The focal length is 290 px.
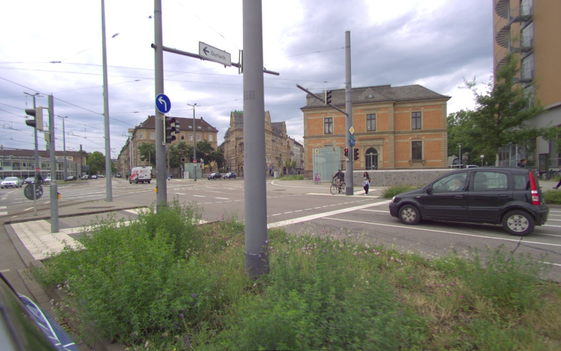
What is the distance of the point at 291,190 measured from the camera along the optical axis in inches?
1049

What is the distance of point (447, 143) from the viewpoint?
131ft

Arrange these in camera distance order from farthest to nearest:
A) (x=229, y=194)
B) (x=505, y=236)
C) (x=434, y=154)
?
1. (x=434, y=154)
2. (x=229, y=194)
3. (x=505, y=236)

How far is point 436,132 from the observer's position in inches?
1589

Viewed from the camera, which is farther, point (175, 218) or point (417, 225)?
point (175, 218)

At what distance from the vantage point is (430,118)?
133 ft

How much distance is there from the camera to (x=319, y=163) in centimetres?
3589

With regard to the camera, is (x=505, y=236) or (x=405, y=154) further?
(x=405, y=154)

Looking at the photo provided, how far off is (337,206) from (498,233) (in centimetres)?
672

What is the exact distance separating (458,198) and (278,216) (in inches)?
200

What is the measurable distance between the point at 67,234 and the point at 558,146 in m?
43.3

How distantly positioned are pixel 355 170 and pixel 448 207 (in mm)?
36055

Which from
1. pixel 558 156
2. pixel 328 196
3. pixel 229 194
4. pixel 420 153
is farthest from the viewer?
pixel 420 153

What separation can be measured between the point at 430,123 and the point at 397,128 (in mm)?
4326

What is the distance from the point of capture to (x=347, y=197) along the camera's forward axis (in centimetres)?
1880

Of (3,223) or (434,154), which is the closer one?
(3,223)

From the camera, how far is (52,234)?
732cm

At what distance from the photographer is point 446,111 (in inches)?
1577

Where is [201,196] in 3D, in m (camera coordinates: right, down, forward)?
(-5.36, 1.53, 20.97)

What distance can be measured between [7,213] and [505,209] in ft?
55.2

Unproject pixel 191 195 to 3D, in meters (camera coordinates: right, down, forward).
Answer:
(-6.30, 1.54, 21.61)

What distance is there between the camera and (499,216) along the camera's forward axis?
21.3 feet

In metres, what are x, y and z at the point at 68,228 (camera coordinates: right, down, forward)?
(-5.78, 1.45, 8.10)
